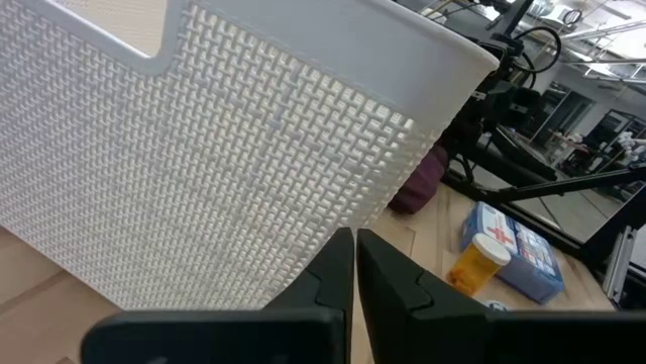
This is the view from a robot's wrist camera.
[request] Compare the white cap @ (492, 249) and the blue first-aid box @ (530, 273): which is nearer the fingertips?
[reply] white cap
